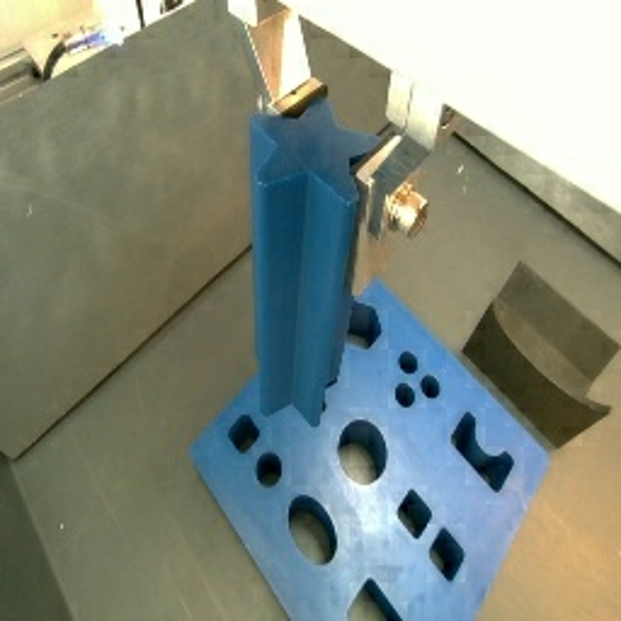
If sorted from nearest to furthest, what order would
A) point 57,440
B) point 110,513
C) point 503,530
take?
1. point 503,530
2. point 110,513
3. point 57,440

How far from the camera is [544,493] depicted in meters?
0.374

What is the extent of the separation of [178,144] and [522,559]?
1.546 ft

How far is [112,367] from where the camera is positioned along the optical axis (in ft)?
1.343

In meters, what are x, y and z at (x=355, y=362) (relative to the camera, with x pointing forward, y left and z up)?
(0.372, -0.051, -0.036)

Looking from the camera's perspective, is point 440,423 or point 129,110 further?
point 129,110

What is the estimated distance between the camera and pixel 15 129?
0.348m

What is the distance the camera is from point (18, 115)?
348mm

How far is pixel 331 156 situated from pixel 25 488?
1.312 feet

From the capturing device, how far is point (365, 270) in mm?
137

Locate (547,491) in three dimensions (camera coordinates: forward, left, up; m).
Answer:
(0.374, -0.243, -0.133)

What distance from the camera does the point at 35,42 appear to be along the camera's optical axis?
2.058 ft

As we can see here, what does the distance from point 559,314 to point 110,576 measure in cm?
50.6

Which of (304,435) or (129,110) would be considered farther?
(129,110)

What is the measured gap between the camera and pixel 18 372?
363 mm

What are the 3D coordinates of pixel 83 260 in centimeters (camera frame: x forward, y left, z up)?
(38.5, 22.4, 4.0)

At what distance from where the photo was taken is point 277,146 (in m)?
0.123

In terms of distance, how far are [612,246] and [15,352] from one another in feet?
2.312

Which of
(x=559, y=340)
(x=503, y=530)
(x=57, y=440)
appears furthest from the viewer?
(x=559, y=340)

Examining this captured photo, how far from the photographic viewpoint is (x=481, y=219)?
20.63 inches

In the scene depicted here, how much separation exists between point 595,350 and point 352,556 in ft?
1.074

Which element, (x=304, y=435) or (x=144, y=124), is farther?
(x=144, y=124)

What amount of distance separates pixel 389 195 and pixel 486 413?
0.965ft
